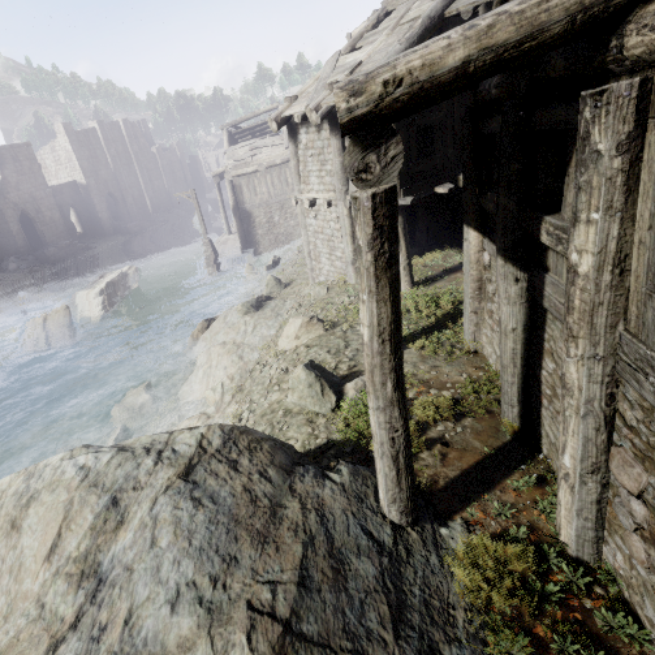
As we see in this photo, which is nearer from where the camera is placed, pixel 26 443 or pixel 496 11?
pixel 496 11

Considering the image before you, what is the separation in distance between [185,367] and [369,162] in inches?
500

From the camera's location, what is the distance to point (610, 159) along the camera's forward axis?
10.9 feet

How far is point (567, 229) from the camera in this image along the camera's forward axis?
4381 mm

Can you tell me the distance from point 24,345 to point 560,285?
2578cm

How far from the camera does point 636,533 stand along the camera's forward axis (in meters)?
4.15

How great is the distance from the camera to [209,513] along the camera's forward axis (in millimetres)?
4516

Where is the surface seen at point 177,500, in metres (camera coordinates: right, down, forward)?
(-1.64, 1.86, 4.56)

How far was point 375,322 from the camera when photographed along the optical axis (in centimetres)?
418

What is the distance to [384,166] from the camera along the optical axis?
12.2ft

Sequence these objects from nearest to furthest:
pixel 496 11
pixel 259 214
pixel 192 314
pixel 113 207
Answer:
pixel 496 11 → pixel 192 314 → pixel 259 214 → pixel 113 207

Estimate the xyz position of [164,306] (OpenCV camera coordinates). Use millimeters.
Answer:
(-9475, -1269, 23454)

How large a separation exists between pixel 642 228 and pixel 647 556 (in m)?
2.83

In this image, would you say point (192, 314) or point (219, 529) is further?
point (192, 314)

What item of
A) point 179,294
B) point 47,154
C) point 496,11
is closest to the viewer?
point 496,11

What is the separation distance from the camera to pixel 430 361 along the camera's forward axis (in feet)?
30.0

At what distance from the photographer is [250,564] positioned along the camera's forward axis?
418cm

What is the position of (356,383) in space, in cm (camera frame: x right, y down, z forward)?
(52, 105, 825)

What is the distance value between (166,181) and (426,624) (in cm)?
6311

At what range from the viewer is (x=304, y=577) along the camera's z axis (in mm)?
4217

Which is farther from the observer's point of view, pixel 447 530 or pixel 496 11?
pixel 447 530

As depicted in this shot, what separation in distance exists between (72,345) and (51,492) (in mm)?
19699

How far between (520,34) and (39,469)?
6636mm
